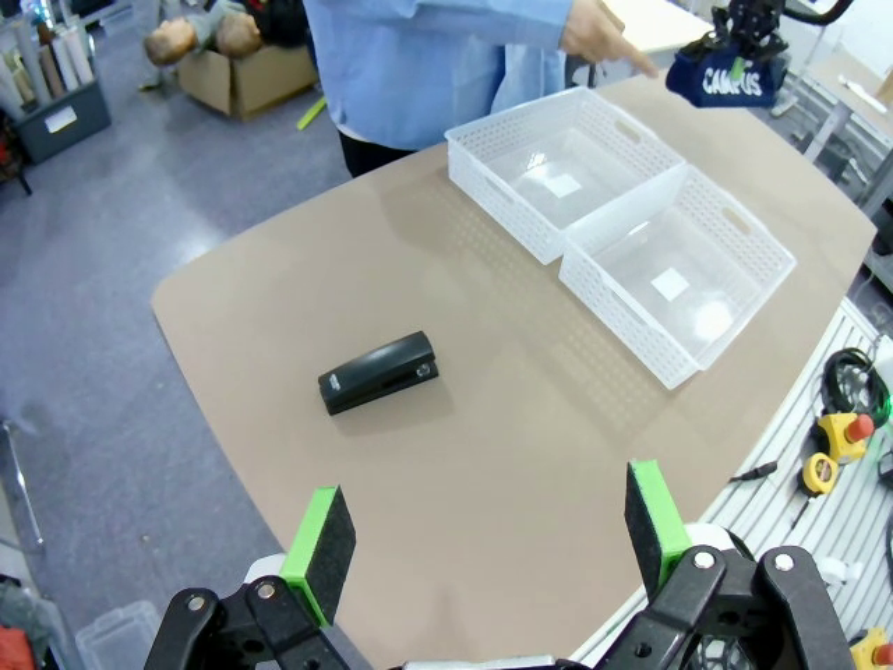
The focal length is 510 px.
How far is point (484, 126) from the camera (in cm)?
64.8
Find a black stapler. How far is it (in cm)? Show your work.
Location: (401, 363)
Opposite edges: (322, 393), (433, 352)
Apparent size = √((433 − 322)² + (393 − 352)²) = 118 px
True size ≈ 11.4 cm
Depth = focal length × true size / apparent size = 510 × 11.4 / 118 = 49.3 cm
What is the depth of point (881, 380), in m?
0.709
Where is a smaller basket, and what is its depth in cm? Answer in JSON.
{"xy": [671, 264], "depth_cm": 64.4}
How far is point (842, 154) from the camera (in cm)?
189.9
